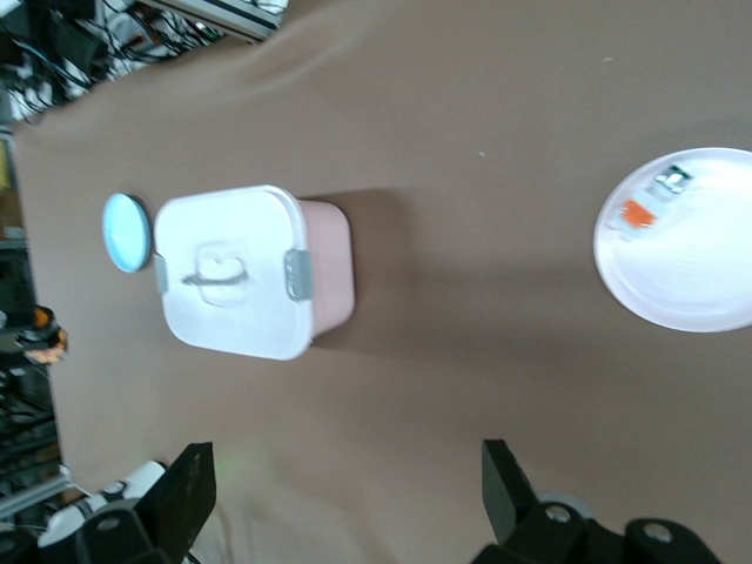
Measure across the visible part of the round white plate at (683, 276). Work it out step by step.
True span ~ 18.0 cm
Edge pixels: (672, 154), (672, 328)
Apparent span = 328 - 154 = 174 px
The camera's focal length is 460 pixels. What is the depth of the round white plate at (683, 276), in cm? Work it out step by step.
Distance = focal length * true span / apparent span = 460 * 18.0 / 174 = 47.6 cm
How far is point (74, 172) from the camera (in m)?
1.220
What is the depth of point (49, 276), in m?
1.410
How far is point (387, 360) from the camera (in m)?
0.713
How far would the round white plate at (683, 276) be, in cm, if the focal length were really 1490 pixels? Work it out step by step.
Distance = focal length * true span / apparent span = 1490 * 18.0 / 174 = 154.1 cm
